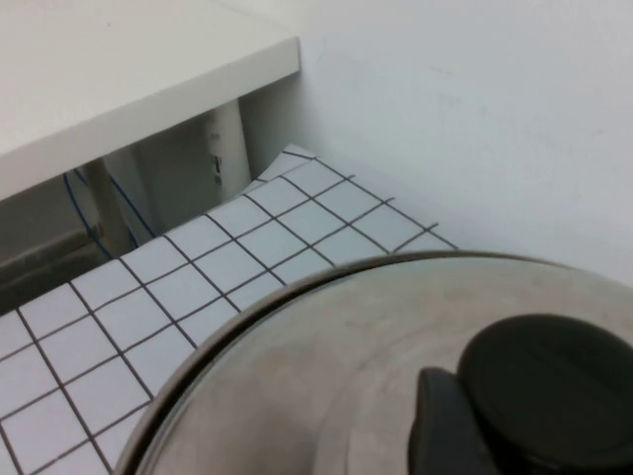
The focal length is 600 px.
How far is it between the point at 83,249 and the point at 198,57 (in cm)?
110.5

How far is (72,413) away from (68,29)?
15.64 inches

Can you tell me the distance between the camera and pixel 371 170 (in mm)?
545

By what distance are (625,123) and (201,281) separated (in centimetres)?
28.9

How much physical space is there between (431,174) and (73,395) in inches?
12.20

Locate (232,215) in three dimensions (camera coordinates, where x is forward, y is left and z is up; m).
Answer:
(0.480, 0.066, 0.028)

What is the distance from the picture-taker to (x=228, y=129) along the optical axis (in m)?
0.583

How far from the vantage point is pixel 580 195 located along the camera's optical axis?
0.396 meters

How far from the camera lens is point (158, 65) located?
51.8cm

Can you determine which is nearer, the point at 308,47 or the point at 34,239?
the point at 308,47

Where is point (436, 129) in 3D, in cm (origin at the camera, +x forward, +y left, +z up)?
(46.5, -9.4, 9.4)

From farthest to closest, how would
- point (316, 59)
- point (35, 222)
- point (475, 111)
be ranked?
point (35, 222)
point (316, 59)
point (475, 111)

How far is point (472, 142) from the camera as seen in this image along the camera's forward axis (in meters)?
0.445

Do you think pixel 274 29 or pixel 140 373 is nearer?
pixel 140 373

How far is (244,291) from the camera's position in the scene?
419 millimetres

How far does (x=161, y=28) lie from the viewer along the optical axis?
1.884ft

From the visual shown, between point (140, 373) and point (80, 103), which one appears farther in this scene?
point (80, 103)

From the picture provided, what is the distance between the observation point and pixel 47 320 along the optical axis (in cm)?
41.6

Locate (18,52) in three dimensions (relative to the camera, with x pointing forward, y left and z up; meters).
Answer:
(0.554, 0.272, 0.181)

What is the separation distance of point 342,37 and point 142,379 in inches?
12.32

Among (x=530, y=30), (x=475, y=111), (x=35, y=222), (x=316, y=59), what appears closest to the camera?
(x=530, y=30)

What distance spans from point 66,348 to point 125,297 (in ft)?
0.168

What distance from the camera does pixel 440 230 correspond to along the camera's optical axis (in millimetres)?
457
